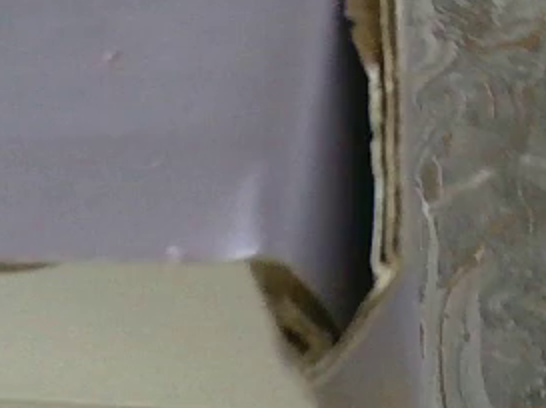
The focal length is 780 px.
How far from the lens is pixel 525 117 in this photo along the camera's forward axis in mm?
204

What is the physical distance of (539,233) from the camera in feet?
0.61

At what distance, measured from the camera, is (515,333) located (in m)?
0.18

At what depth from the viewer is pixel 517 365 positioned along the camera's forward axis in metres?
0.17

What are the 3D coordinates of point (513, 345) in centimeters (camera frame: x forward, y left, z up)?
(17.5, -5.5, -3.3)

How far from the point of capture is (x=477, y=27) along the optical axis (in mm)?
224

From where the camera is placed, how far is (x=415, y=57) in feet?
0.74

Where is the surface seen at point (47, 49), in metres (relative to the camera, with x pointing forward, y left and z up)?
(0.055, 0.015, 0.011)

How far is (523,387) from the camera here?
17.0 centimetres

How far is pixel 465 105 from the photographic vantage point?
212 millimetres

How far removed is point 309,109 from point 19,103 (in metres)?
0.02

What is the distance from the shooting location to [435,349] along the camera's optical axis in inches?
7.13

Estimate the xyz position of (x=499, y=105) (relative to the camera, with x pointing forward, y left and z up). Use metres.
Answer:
(0.208, -0.062, 0.027)
